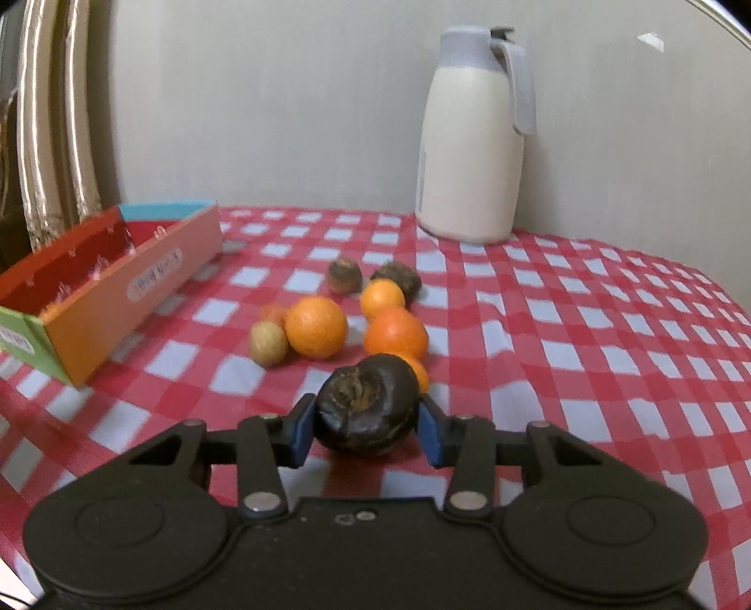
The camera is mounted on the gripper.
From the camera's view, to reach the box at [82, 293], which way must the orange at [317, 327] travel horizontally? left
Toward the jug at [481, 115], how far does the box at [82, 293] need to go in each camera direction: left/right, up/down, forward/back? 310 millimetres to the right, then 199 millimetres up, then 139 millimetres forward
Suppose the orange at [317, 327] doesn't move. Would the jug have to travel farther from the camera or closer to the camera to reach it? closer
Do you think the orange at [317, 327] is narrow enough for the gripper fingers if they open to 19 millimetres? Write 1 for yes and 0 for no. 0
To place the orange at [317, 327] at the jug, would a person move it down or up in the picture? up
